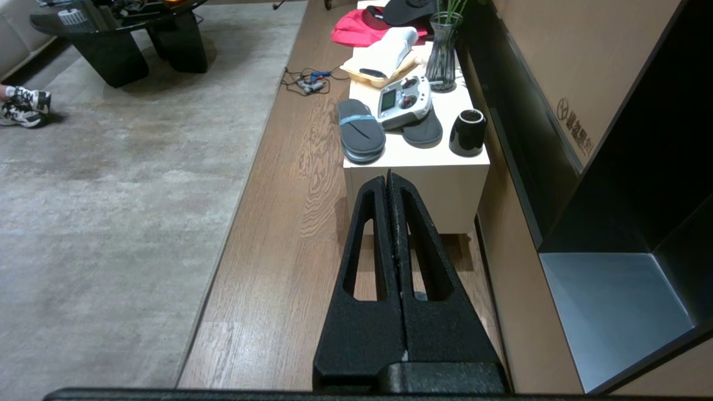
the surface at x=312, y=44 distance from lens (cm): 231.6
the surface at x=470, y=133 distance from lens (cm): 91.9
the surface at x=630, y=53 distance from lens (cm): 51.8
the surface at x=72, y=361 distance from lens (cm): 103.9
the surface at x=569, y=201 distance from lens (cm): 67.4
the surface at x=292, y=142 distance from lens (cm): 166.4
